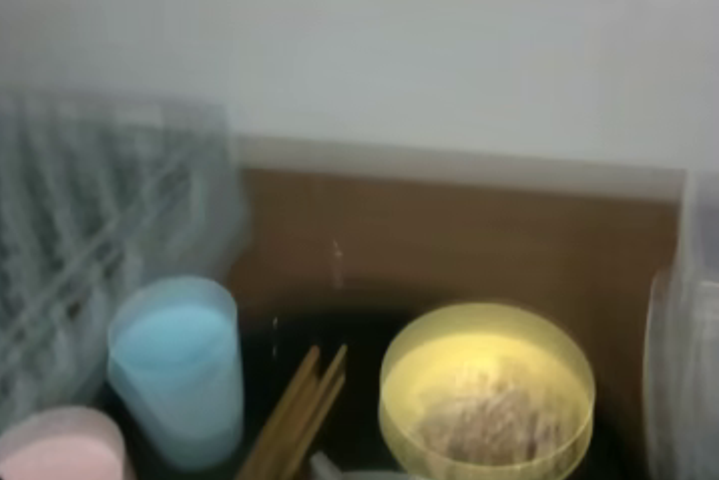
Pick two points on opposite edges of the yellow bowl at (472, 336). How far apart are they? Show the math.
Real span ≈ 12.4 cm
Opposite edges: (387, 352), (586, 449)
Apparent span = sqrt((586 - 387)^2 + (449 - 352)^2) = 221 px
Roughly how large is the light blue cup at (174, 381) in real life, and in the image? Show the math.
Real span ≈ 11.8 cm
Opposite edges: (174, 278), (174, 466)
Apparent span = 466 - 278 = 188 px
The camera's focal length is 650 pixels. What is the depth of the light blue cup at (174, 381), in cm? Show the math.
Distance from the camera = focal length * real span / apparent span = 650 * 11.8 / 188 = 40.8 cm
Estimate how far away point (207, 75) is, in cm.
68.4
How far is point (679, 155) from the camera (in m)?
0.582
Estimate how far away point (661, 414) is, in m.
0.386
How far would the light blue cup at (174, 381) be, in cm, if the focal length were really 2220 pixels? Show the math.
Distance from the camera = focal length * real span / apparent span = 2220 * 11.8 / 188 = 139.3 cm
